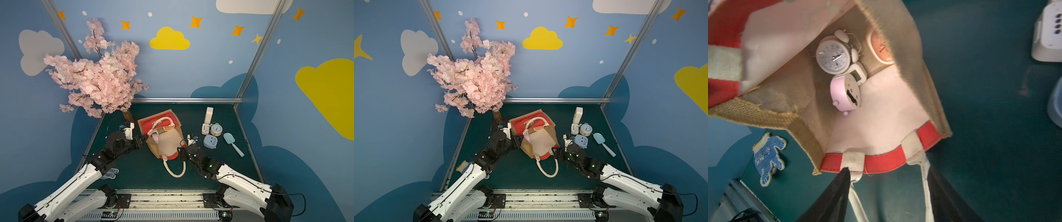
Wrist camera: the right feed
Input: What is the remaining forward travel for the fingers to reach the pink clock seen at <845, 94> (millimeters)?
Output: approximately 179 millimeters
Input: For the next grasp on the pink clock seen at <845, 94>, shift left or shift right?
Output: left
